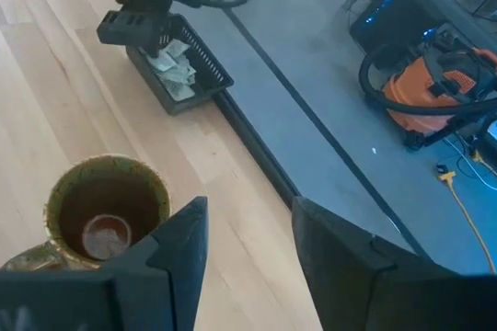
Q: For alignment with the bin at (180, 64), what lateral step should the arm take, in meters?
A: Relative to the jaws, the side-to-side position of the bin at (180, 64) is 0.064 meters left.
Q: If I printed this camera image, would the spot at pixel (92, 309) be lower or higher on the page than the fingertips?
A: In the camera image, the spot at pixel (92, 309) appears lower than the fingertips.
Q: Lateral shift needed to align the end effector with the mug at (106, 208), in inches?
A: Measured sideways from the fingers, the position of the mug at (106, 208) is 5.1 inches left.
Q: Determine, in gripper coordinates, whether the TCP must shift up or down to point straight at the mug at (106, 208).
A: For pointing at the mug at (106, 208), the required vertical shift in the tool frame is down.
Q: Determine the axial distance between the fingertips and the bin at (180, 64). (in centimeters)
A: To be level with the bin at (180, 64), the gripper must still advance 37.5 centimeters.
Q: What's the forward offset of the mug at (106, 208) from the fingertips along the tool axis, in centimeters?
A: The fingertips would draw level with the mug at (106, 208) after a forward move of 18.9 centimeters.
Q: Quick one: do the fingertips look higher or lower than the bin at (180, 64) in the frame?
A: The fingertips are lower in the frame.
